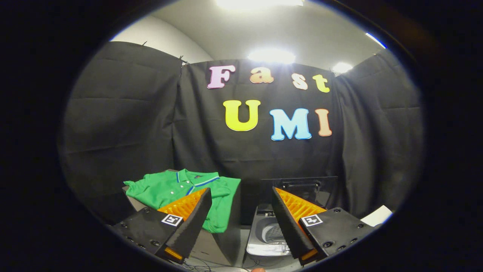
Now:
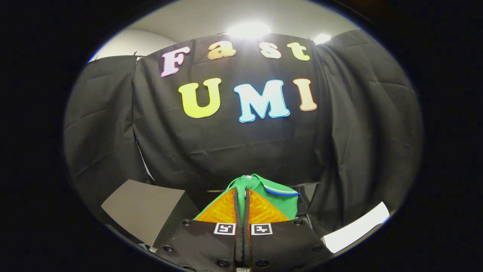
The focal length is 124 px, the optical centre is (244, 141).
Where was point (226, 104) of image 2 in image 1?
[262, 123]
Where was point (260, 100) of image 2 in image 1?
[289, 124]
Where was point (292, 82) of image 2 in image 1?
[314, 112]
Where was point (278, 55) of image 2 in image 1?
[305, 86]
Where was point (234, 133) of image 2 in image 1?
[266, 148]
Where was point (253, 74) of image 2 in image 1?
[285, 101]
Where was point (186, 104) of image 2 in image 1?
[228, 117]
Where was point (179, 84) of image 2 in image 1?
[223, 99]
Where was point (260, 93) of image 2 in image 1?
[290, 118]
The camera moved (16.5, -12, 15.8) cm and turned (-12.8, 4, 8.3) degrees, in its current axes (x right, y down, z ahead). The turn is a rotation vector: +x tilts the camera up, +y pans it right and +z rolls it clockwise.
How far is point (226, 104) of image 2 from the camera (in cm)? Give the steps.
Same point in image 1: (262, 123)
Lens distortion: too large to triangulate
Depth by eye ≈ 80.8 cm
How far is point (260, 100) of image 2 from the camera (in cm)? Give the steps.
Same point in image 1: (289, 124)
Lens distortion: too large to triangulate
Depth by eye ≈ 79.5 cm
